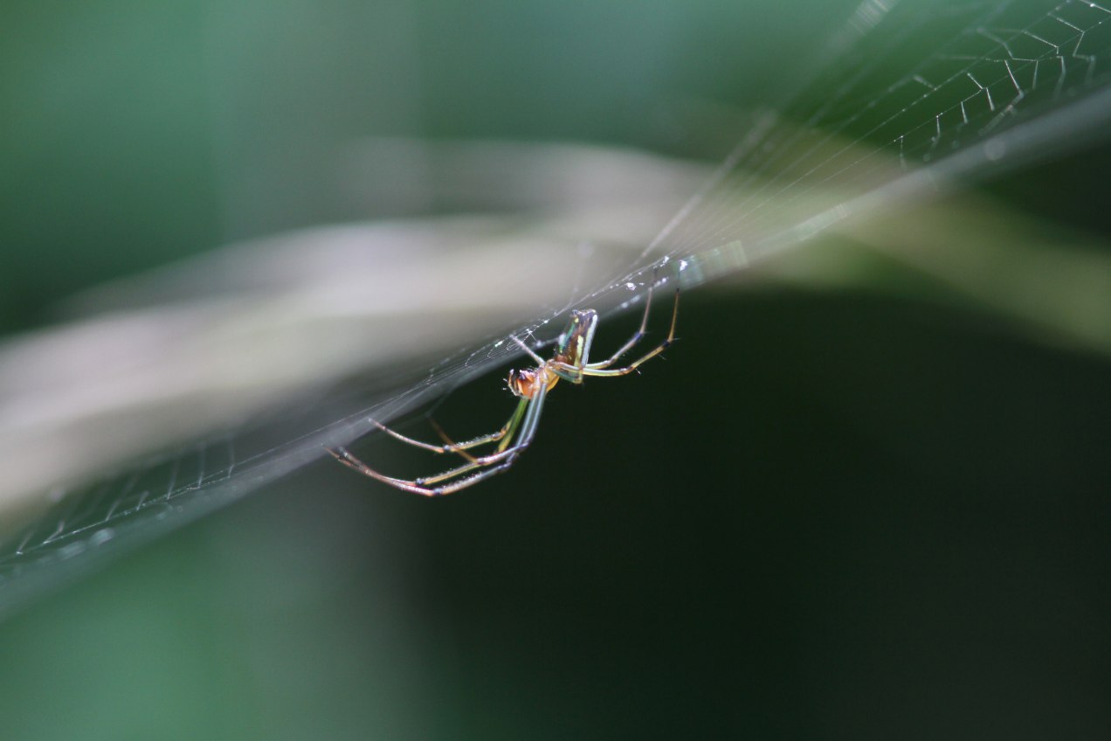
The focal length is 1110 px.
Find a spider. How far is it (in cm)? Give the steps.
Pixel: (527, 405)
Endpoints: (391, 486), (678, 299)
Apparent span = √((678 − 391)² + (486 − 299)²) = 343 px
True span ≈ 2.0 cm
Depth = focal length × true span / apparent span = 1110 × 2.0 / 343 = 6.5 cm
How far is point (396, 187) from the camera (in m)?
0.087
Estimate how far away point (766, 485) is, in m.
0.060
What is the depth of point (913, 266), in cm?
4.8
